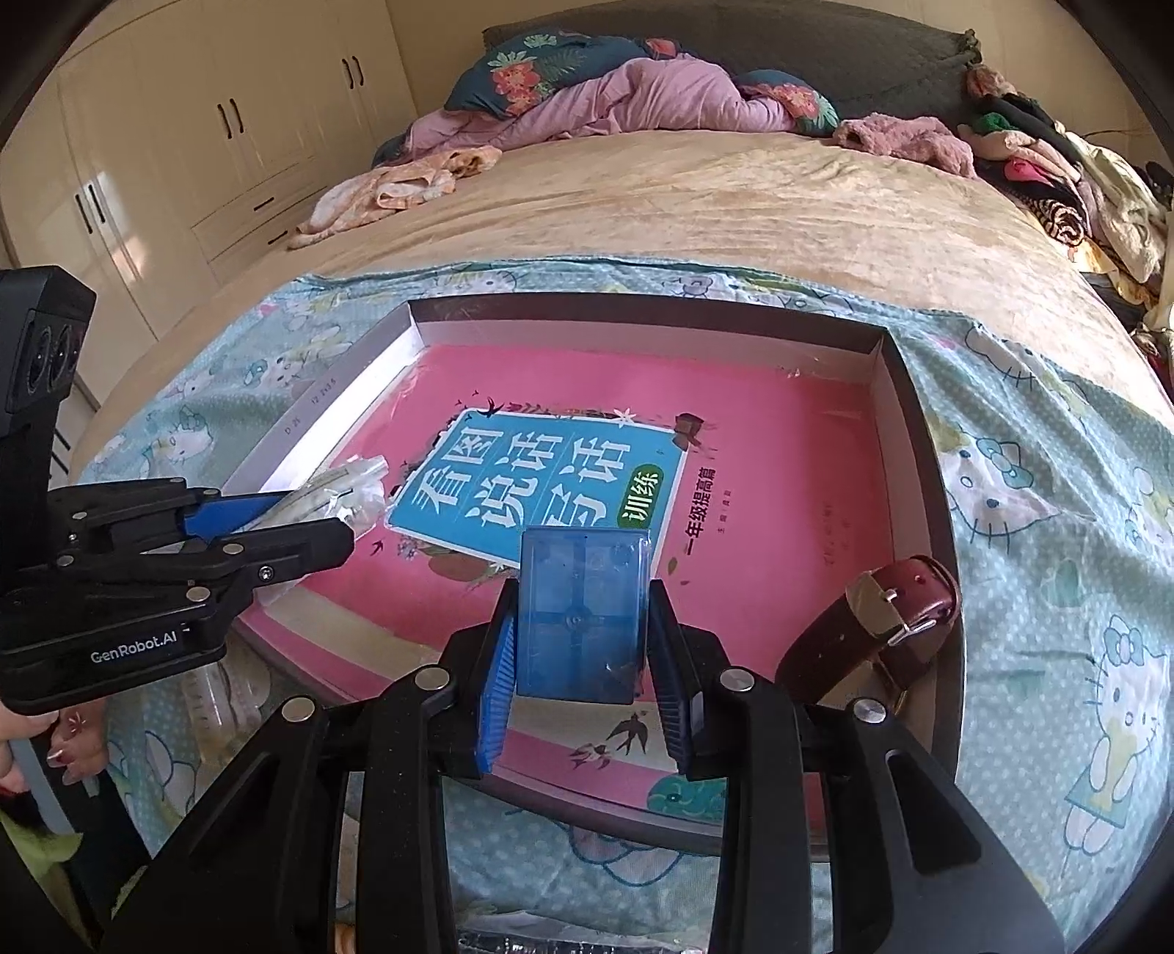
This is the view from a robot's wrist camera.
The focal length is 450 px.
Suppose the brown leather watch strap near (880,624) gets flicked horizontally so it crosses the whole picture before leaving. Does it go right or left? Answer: left
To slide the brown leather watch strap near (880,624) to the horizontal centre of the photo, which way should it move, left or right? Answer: left
